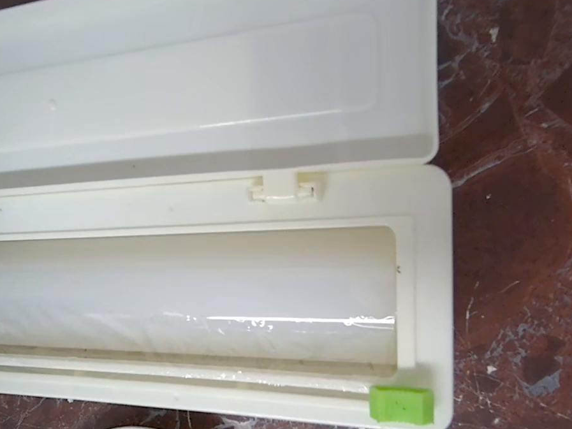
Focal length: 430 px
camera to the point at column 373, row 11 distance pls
Measured from the camera, the point at column 373, row 11 is 6.3 in away.
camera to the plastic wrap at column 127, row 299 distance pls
Measured from the camera, the plastic wrap at column 127, row 299 is 7.7 in away.
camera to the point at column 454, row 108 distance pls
Measured from the camera, the point at column 454, row 108 is 9.0 in away.
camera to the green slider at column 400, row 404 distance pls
Measured from the camera, the green slider at column 400, row 404 is 5.7 in away.
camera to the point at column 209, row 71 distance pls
Measured from the camera, the point at column 209, row 71 is 7.3 in away.
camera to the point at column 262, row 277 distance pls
Measured from the camera, the point at column 262, row 277 is 6.9 in away.
